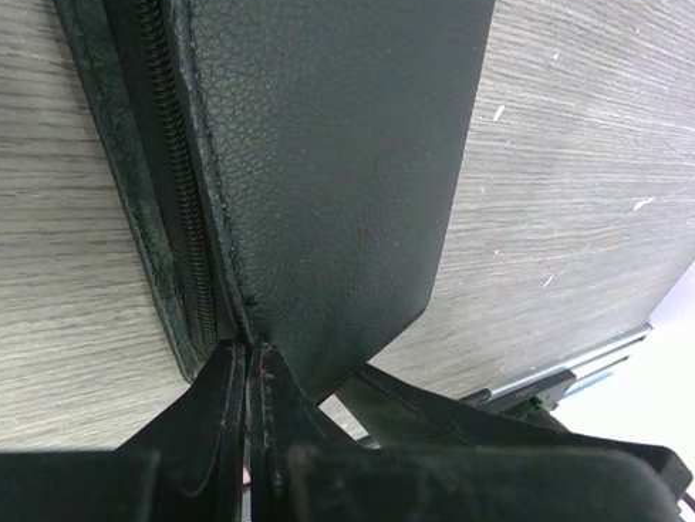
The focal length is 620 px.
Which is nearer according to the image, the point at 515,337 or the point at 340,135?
the point at 340,135

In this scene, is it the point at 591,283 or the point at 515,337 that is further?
the point at 591,283

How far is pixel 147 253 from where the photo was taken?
149 millimetres

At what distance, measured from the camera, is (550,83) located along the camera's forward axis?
0.817ft

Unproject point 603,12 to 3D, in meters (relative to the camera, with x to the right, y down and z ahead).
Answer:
(0.093, -0.092, 0.244)

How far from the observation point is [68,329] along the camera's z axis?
15.3 cm

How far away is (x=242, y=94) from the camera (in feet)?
0.417

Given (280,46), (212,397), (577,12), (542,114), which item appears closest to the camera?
(212,397)

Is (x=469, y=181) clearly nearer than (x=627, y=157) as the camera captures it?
Yes

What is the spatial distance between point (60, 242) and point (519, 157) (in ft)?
0.642

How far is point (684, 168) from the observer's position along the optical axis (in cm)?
44.1

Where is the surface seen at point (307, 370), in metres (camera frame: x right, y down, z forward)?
(-0.013, 0.034, 0.190)

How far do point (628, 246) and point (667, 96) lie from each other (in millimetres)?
154

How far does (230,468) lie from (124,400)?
0.132m

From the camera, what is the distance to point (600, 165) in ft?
1.102

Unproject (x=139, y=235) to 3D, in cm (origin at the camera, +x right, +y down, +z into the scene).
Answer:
(-5.1, -0.6, 14.4)

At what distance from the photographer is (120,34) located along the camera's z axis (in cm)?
11.3

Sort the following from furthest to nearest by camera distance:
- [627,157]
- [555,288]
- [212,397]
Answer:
[555,288]
[627,157]
[212,397]

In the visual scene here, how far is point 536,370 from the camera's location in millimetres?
519

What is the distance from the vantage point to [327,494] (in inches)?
1.28

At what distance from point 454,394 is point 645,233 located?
191 mm

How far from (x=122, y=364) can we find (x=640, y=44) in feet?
0.817

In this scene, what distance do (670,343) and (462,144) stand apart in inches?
24.37
